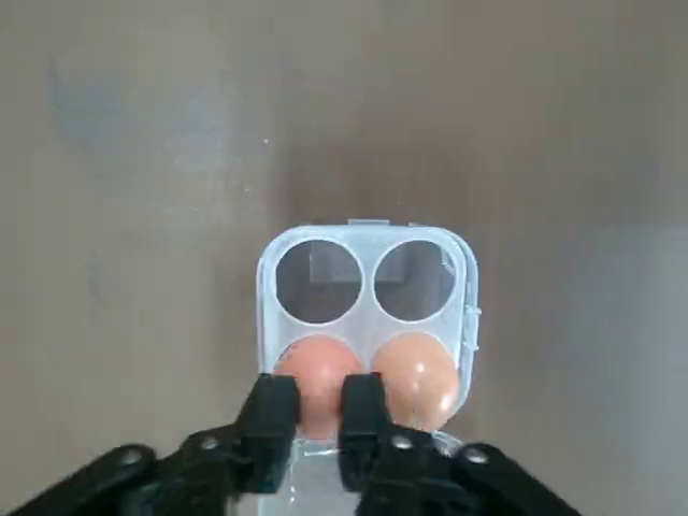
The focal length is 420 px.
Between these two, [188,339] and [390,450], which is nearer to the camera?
[390,450]

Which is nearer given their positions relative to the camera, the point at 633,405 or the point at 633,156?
the point at 633,156

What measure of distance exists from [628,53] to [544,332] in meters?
0.159

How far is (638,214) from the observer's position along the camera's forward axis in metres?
0.238

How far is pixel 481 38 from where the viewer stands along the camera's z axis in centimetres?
21.1

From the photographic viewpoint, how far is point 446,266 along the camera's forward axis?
0.687ft

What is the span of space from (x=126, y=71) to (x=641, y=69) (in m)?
0.266

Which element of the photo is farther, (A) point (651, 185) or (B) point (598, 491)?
(B) point (598, 491)

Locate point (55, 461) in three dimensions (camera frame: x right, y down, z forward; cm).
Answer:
(-16.1, 11.0, 22.7)

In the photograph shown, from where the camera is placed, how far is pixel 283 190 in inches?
8.42

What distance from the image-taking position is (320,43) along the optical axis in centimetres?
20.3

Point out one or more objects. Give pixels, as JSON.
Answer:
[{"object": "orange-brown egg", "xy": [318, 371]}]

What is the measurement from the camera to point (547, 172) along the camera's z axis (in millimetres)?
227

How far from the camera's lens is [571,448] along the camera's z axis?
0.858 feet

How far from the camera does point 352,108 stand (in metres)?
0.210

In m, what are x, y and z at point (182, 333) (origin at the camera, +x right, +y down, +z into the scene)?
(-0.088, 0.038, 0.221)

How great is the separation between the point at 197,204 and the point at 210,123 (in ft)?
0.134

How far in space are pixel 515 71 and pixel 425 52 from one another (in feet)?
0.162
